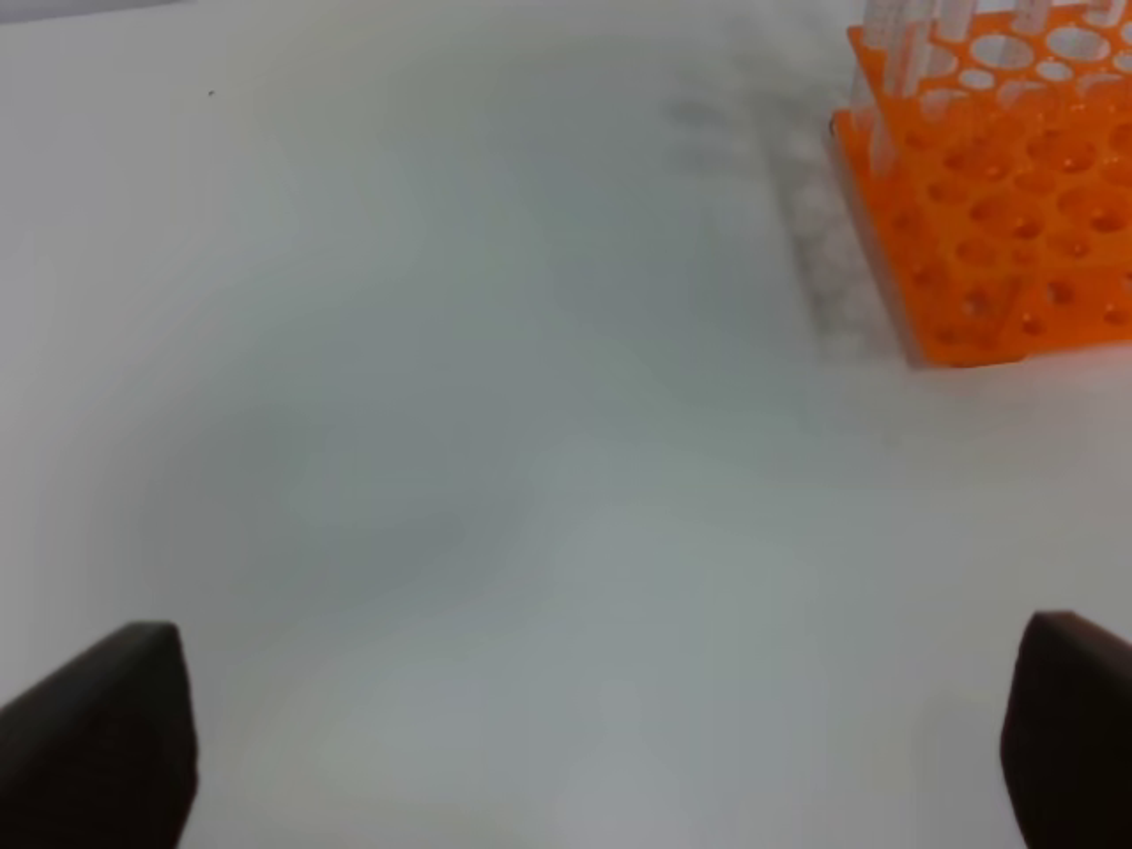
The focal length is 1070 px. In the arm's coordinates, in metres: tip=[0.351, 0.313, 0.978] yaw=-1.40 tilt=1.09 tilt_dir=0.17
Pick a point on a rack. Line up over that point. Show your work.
Rack: at (1000, 193)
Going straight down, the gripper lands: below the image
Error right in the image ≈ 0.161 m
Error up in the image ≈ 0.277 m
Image right, in the arm's axes = (cos(yaw), sin(yaw)) = (cos(-1.40), sin(-1.40)) = (0.170, -0.985)
Image up, in the arm's axes = (-sin(yaw), cos(yaw)) = (0.985, 0.170)
Move = error right × image right + error up × image up = 0.161 × (0.170, -0.985) + 0.277 × (0.985, 0.170) = (0.300, -0.111) m
Goal = tip + move = (0.351, 0.313) + (0.300, -0.111) = (0.651, 0.202) m
Distance to move = √(0.300² + (-0.111)²) = 0.320 m
Lined up to begin with (within 0.02 m)? 0.320 ≥ 0.02, so no
